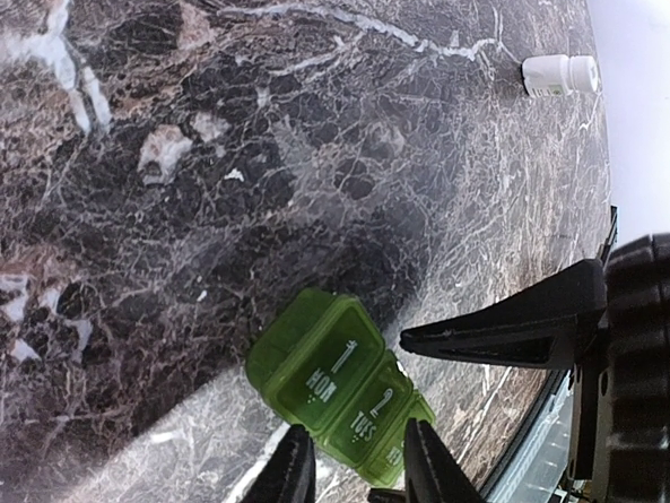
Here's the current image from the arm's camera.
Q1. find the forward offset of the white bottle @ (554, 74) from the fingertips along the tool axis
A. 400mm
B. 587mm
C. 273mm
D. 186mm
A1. D

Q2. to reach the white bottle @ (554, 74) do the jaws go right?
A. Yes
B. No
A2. A

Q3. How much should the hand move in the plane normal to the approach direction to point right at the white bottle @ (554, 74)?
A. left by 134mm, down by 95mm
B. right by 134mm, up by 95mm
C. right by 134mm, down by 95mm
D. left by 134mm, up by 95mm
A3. B

